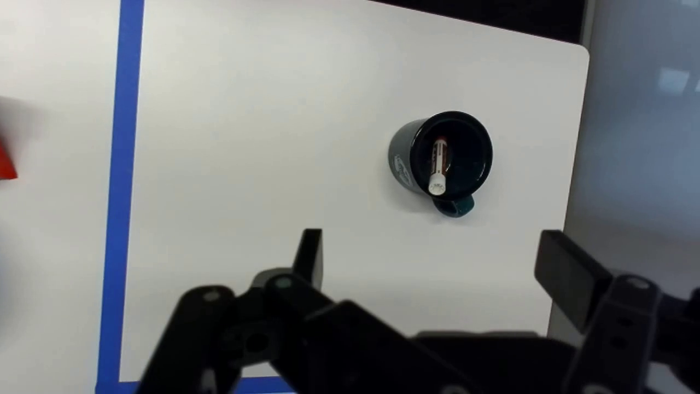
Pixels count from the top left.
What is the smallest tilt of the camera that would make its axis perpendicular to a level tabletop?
15 deg
